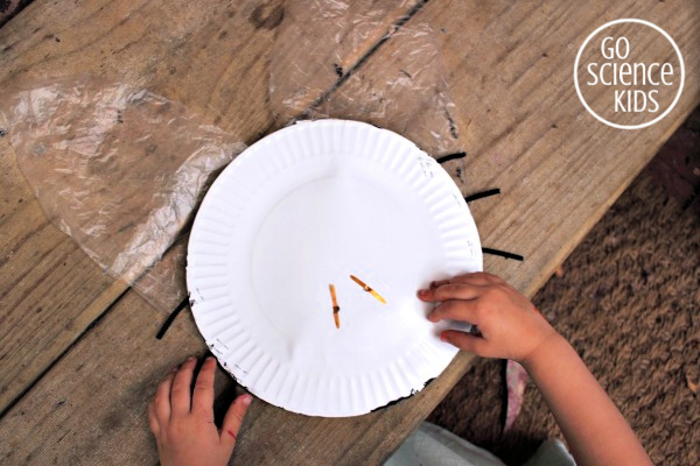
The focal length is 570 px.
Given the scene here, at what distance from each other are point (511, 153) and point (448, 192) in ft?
0.36

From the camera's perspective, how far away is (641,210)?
0.99 metres

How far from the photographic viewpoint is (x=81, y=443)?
630mm

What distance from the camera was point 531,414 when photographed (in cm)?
95

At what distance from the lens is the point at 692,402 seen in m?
0.97

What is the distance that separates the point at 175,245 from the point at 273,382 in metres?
0.19

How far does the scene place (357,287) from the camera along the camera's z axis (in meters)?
0.63

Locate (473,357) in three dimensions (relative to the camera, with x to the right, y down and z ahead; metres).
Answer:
(0.14, 0.14, 0.66)

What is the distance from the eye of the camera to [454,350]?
63 cm

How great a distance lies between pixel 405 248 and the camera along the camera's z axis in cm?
63

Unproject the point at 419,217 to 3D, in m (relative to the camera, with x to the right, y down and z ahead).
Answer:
(0.08, -0.02, 0.64)

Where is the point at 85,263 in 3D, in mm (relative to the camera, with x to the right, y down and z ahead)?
(-298, 35, 638)

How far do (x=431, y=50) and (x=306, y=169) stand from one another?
8.5 inches

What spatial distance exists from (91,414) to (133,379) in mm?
59

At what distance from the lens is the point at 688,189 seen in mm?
986

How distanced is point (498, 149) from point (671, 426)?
627 millimetres

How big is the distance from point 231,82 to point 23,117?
23 centimetres

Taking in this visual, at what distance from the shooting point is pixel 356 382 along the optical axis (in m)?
0.62
